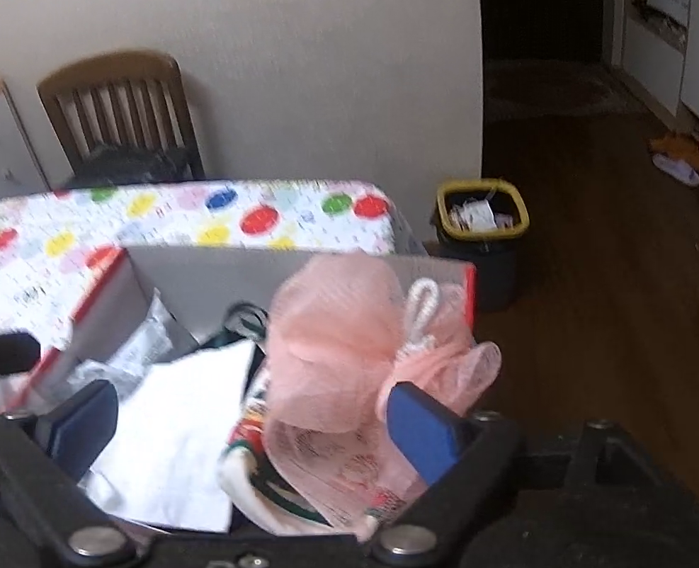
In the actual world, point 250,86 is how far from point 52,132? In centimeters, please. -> Approximately 61.7 cm.
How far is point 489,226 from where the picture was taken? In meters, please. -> The depth is 1.333 m.
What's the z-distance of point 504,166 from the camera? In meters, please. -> Its depth is about 1.983 m.
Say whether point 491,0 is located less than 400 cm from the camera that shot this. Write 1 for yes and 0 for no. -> 1
